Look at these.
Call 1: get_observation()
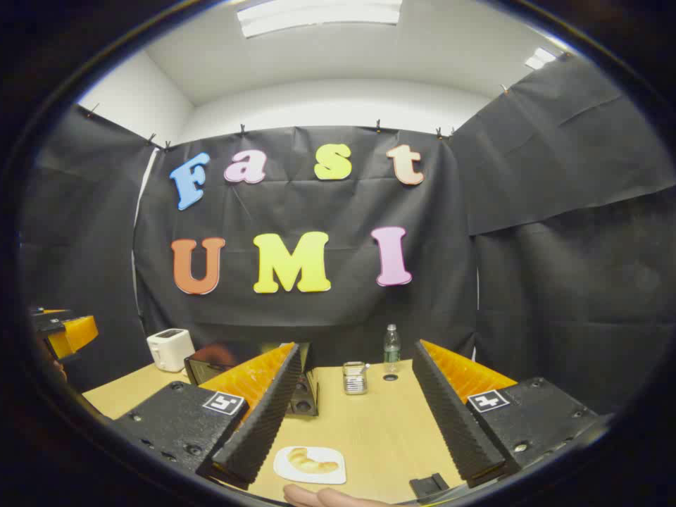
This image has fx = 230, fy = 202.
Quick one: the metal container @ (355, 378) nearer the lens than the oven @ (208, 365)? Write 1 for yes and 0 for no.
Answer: 0
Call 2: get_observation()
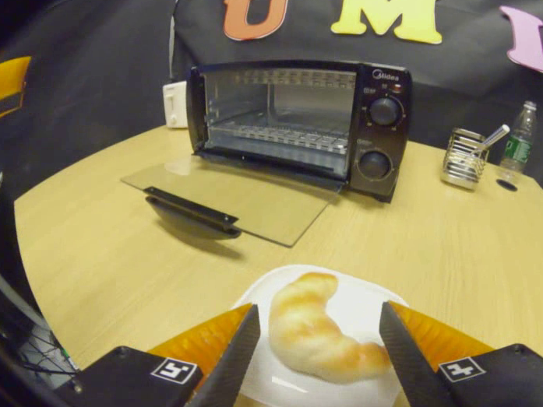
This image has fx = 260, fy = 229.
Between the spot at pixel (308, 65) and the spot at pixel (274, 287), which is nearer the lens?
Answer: the spot at pixel (274, 287)
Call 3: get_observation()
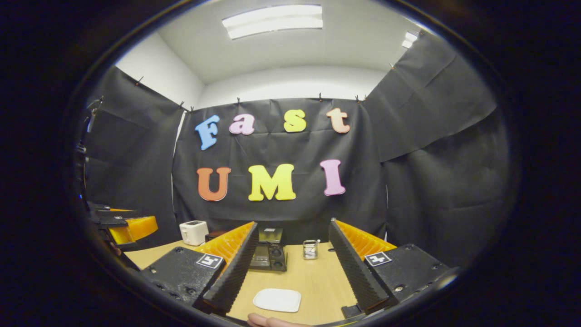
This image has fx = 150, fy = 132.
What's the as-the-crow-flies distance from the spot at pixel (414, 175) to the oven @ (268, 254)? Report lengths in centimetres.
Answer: about 95.2 centimeters
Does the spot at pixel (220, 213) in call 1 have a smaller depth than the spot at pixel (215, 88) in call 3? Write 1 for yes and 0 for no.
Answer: 1
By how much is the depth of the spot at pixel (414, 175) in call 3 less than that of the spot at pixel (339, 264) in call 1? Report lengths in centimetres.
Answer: 37.9 centimeters
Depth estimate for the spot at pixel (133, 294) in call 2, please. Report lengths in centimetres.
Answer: about 19.6 centimeters
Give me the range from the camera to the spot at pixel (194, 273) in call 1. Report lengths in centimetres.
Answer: about 97.9 centimeters
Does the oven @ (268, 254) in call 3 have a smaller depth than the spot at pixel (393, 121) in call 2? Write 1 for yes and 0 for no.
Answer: 0
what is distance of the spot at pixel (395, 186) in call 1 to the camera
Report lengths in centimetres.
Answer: about 114.9 centimeters
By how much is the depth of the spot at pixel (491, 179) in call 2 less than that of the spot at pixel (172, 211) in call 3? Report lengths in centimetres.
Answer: 53.3 centimeters
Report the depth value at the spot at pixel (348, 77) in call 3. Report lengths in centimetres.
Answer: about 198.1 centimeters
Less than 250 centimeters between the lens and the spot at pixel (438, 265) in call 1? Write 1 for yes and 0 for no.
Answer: 1
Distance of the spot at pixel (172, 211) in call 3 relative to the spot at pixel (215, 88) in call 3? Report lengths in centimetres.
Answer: about 245.9 centimeters
